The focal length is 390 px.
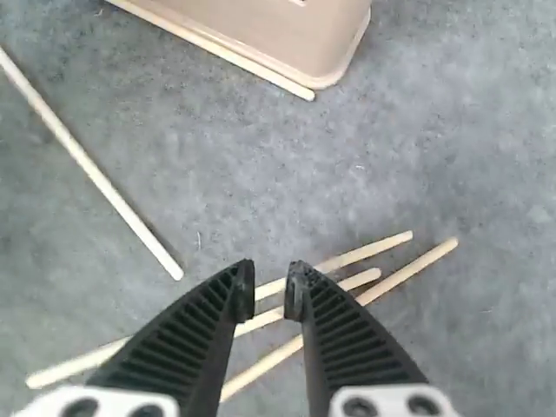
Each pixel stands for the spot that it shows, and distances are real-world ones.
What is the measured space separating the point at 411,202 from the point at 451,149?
0.134ft

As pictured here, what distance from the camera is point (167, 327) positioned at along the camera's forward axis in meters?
0.098

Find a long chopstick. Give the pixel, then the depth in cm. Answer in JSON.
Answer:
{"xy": [96, 178], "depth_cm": 19.7}

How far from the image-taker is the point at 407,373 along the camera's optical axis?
83 mm

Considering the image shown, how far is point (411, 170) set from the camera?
21.9 centimetres

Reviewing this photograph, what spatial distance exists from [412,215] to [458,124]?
0.063m

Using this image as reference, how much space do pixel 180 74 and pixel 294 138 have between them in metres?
0.072

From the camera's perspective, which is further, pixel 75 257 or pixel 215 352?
pixel 75 257

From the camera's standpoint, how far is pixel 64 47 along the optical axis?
213 millimetres

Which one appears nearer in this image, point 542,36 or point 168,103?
point 168,103

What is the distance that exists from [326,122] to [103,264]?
137 millimetres

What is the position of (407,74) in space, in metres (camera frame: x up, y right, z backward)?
(0.079, 0.071, -0.232)

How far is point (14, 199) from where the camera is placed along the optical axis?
0.193 m

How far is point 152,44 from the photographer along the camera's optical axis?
21.9 cm

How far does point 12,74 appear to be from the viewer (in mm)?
205

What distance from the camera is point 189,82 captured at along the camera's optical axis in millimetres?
216

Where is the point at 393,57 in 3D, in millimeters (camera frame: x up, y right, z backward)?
(90, 63, -233)

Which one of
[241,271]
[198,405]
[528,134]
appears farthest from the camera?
[528,134]
